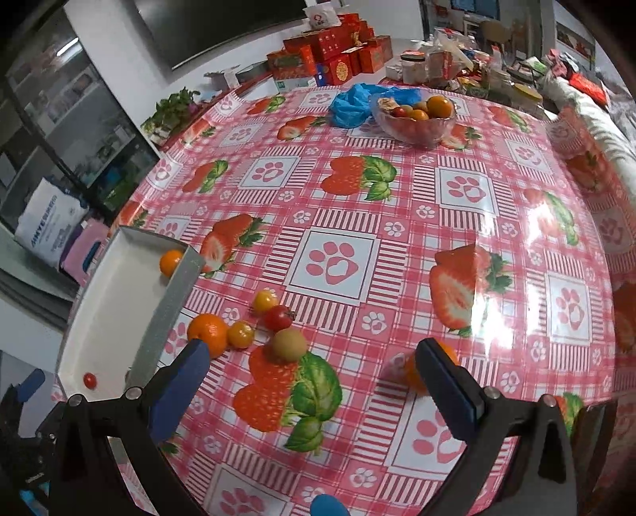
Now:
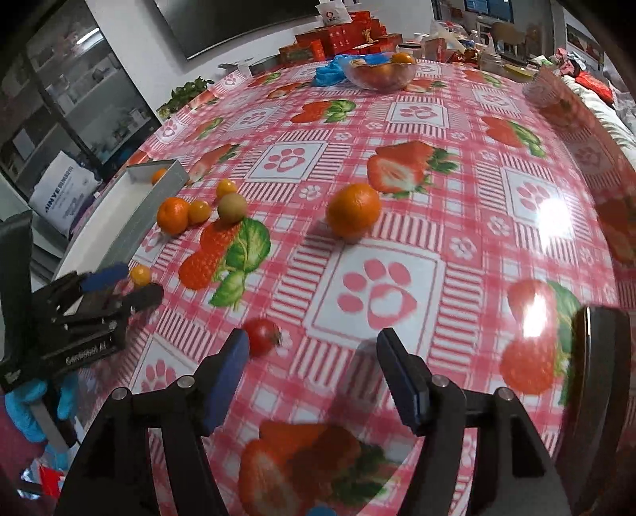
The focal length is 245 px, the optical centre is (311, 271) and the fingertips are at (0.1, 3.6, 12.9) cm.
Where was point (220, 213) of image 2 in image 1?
[273, 346]
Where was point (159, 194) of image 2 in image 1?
[177, 289]
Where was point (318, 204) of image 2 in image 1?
[386, 341]
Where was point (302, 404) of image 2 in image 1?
[386, 515]
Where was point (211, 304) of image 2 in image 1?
[288, 448]
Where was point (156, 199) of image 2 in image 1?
[174, 296]
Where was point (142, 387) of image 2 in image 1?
[222, 507]
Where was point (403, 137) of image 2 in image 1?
[460, 237]
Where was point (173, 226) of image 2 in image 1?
[211, 350]
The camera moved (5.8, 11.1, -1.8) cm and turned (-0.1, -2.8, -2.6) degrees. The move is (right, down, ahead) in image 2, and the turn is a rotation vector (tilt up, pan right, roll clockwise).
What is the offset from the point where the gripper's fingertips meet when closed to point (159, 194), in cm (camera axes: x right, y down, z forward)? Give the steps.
Same point in image 1: (177, 289)
Lens distortion: too large to triangulate
Estimated depth ≈ 25.1 cm
Right of the camera ≈ -18.9 cm
Down from the camera ≈ -9.6 cm
Offset = (right, down, depth) − fingertips = (-18.9, -9.6, 25.1) − (0.1, 3.6, 12.9) = (-19.0, -13.2, 12.2) cm
Between the fingers? no
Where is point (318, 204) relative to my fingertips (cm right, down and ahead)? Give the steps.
Same point in image 1: (386, 341)
Lens distortion: small
With the camera's turn undone = (386, 341) rotated by (0.1, 2.8, 2.6) degrees = (396, 345)
Disparity in y = 345 − 204 = 141 px
Pixels from centre = 345 − 271 = 74 px
Depth = (focal length × move down − pixels from centre × move ahead) / disparity = (245 × 11.1 − 74 × (-1.8)) / 141 = (2719.5 − (-133.2)) / 141 = 2852.7 / 141 = 20.2 cm
Right of the camera ≈ 0.6 cm
Down from the camera ≈ -5.7 cm
Offset = (right, down, depth) − fingertips = (0.6, -5.7, 20.2) − (0.1, 3.6, 12.9) = (0.5, -9.3, 7.3) cm
Between the fingers? no
